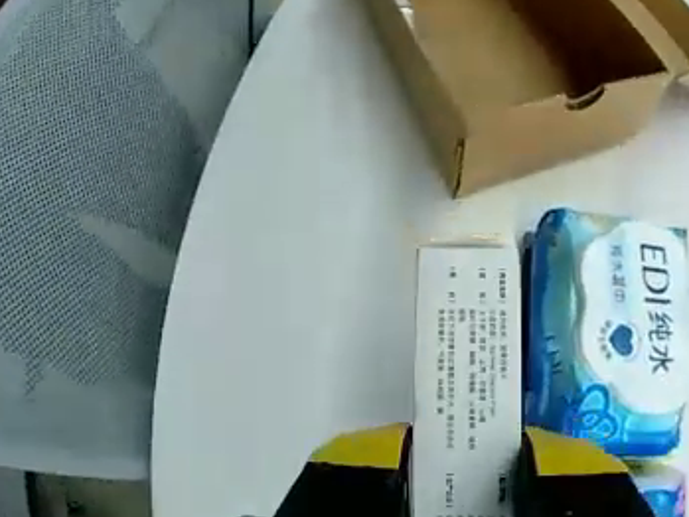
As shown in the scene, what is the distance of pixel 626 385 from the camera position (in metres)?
0.16

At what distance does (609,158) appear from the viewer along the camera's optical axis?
26.7 cm

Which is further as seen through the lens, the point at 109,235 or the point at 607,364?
the point at 109,235

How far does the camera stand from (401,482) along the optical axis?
0.08m

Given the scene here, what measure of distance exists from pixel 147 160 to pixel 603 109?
32.3 centimetres

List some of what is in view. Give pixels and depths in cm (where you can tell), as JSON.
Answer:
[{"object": "grey mesh chair", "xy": [32, 221]}, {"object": "blue soft wipes pack", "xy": [607, 328], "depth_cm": 17.0}, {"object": "brown cardboard shoe box", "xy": [508, 22], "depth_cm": 32.3}, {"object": "slim white carton", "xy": [466, 399], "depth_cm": 9.4}, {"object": "white table", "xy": [330, 263], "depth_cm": 28.1}]

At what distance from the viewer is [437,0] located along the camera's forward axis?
344mm

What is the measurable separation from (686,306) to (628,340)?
4.6 cm

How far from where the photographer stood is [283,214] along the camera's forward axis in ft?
0.98

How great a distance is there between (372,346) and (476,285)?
0.540ft

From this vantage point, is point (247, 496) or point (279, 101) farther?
point (279, 101)

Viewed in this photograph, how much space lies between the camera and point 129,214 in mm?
287

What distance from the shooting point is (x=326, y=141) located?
31.3 centimetres

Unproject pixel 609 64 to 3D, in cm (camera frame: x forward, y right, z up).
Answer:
(24.5, 19.2, 15.1)

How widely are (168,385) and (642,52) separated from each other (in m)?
0.41

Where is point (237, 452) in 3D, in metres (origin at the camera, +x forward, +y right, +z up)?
(0.254, -0.079, -0.127)

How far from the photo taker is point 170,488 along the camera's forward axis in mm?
254
